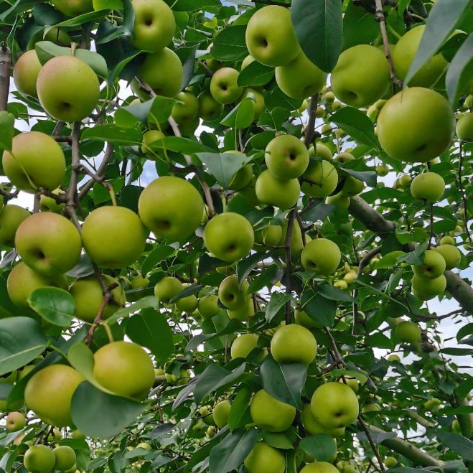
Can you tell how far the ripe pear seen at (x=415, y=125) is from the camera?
75.6 cm.
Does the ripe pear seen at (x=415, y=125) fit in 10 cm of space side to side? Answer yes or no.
Yes.
